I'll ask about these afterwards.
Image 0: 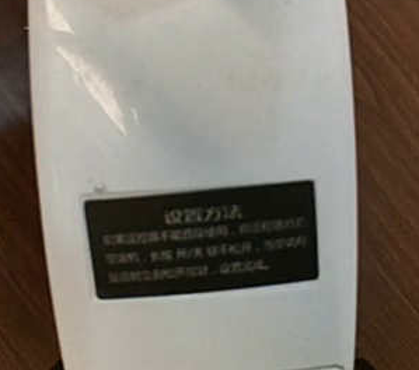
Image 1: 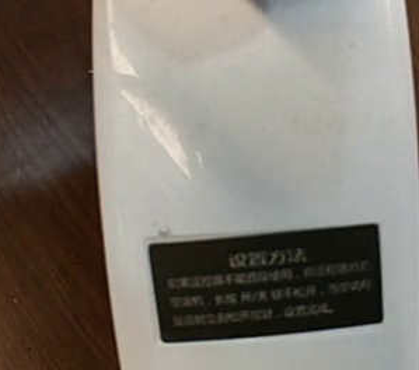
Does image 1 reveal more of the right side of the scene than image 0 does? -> No.
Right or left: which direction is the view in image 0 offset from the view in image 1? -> Right.
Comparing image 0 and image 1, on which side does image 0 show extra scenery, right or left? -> Right.
